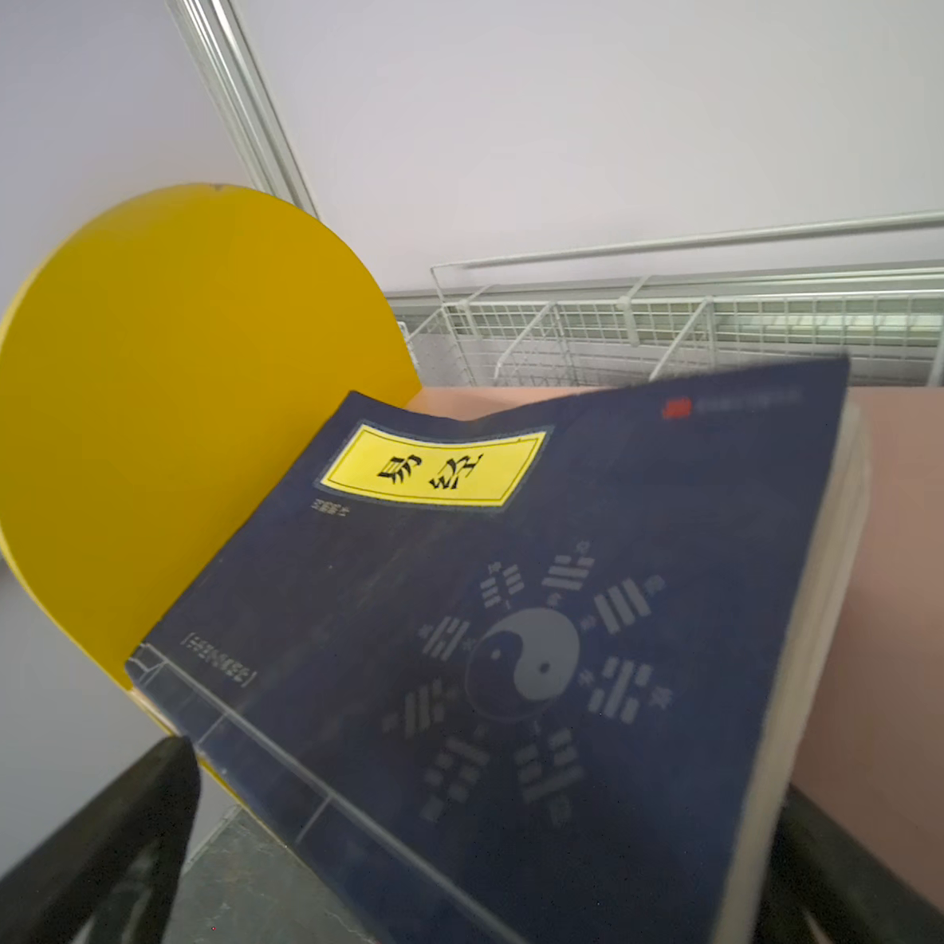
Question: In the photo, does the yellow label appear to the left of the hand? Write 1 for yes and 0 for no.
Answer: 1

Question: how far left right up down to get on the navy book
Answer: right 0.010 m, then up 0.003 m

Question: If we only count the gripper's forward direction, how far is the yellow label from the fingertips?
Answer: 0.112 m

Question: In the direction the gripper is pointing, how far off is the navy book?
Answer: 0.021 m

